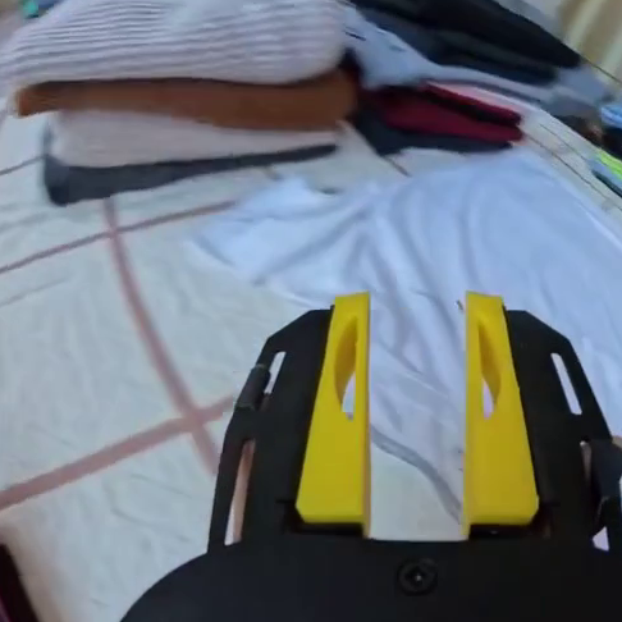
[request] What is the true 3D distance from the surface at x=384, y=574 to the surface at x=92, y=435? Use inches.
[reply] 11 in
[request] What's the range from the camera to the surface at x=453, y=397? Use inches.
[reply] 12 in
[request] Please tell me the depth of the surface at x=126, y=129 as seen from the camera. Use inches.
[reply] 13 in
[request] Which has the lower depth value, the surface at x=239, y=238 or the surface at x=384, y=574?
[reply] the surface at x=384, y=574
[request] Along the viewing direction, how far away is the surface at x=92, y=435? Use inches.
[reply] 10 in
